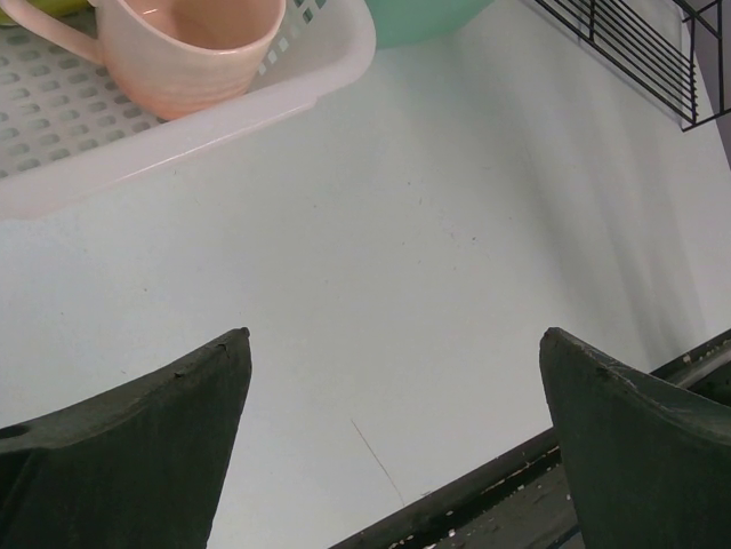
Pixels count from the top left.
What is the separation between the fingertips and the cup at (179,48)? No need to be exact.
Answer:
7 in.
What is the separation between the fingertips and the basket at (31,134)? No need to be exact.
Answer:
10 in.
